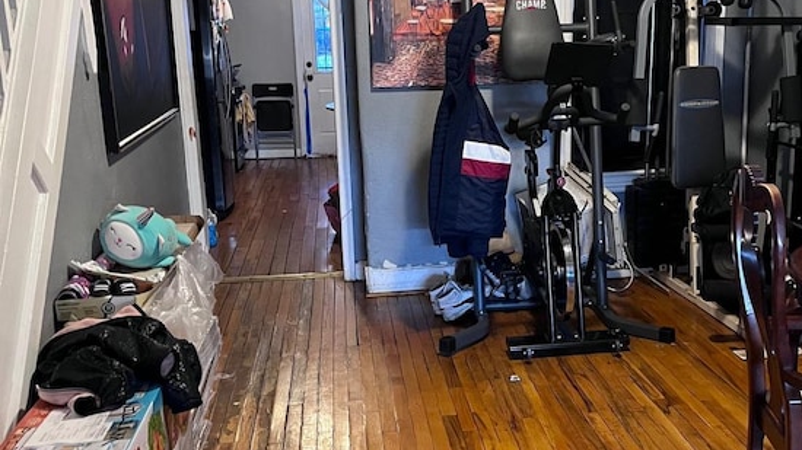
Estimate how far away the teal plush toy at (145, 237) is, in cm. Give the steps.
Edges: (98, 238), (192, 238)
Physical span ≈ 31.8 cm
Span in the image = 192 - 98 = 94 px
Focal length ≈ 910 px
Distance = focal length · physical span / span in the image = 910 · 31.8 / 94 = 307.9 cm
